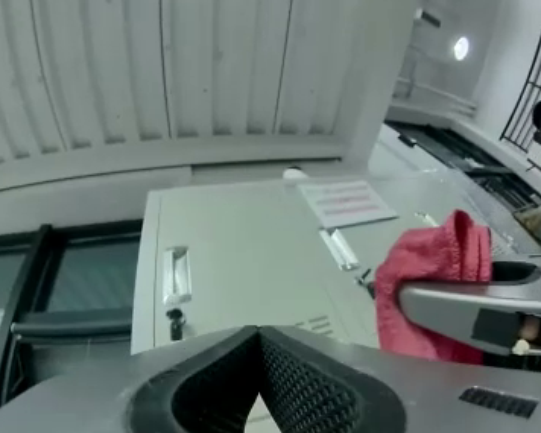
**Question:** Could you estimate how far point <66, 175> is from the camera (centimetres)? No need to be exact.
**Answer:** about 107cm

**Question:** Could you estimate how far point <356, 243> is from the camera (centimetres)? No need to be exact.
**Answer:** about 43cm

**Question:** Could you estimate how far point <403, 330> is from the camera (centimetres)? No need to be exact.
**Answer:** about 12cm

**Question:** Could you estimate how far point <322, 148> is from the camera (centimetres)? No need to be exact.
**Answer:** about 159cm

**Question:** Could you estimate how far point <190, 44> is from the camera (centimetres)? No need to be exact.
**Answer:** about 105cm

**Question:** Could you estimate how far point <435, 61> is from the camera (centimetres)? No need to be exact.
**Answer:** about 370cm

